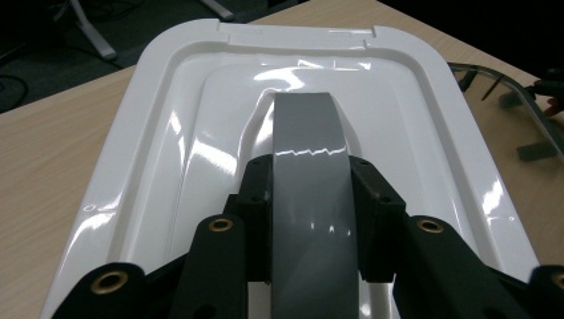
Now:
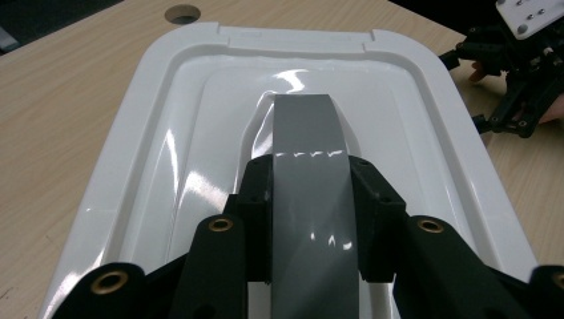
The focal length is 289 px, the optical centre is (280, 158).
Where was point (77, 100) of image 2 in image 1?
hidden
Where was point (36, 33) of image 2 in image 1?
[129, 47]
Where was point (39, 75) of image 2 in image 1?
hidden
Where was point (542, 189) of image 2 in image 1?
out of view
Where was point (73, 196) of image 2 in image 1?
hidden
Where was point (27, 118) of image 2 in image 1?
hidden
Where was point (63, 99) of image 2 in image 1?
hidden
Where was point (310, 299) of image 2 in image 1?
moved
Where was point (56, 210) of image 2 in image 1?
hidden
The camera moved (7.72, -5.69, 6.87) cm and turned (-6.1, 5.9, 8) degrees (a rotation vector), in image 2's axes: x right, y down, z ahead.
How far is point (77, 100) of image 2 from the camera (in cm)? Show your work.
In image 1: hidden, so can't triangulate
Depth by eye ~ 31.2 cm
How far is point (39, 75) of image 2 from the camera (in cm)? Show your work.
In image 1: hidden, so can't triangulate
Depth by eye ~ 32.8 cm
